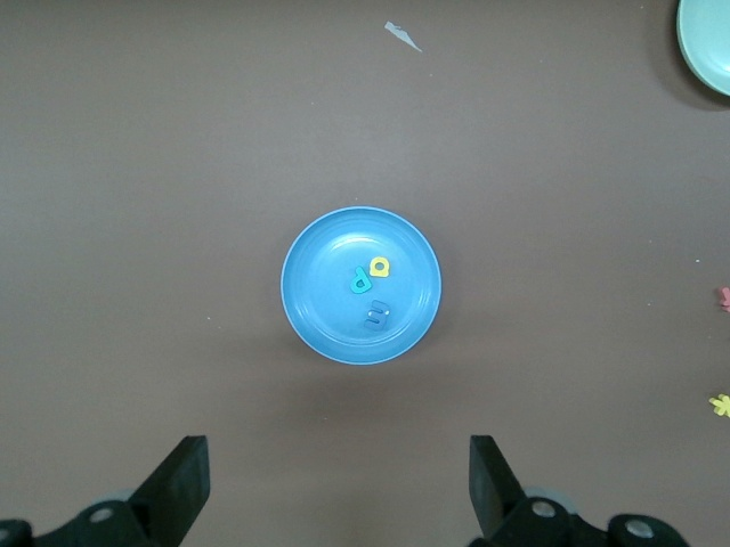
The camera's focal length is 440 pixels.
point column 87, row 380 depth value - 581mm
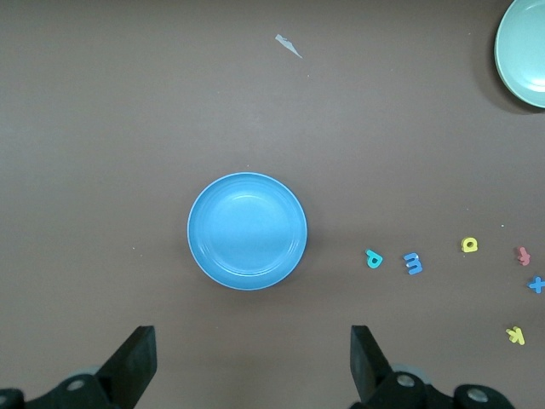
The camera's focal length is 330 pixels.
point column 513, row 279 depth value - 576mm
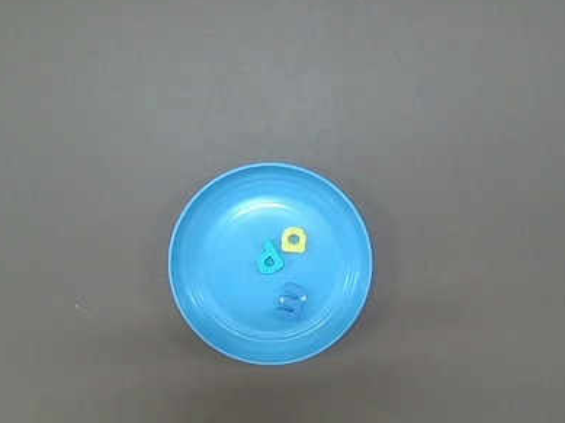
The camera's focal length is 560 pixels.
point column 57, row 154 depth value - 563mm
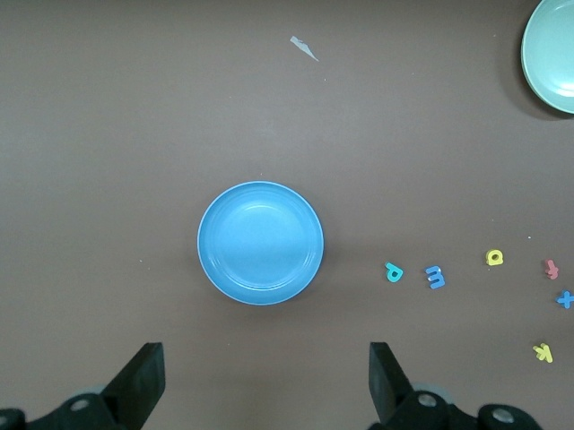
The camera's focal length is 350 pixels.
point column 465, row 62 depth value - 536mm
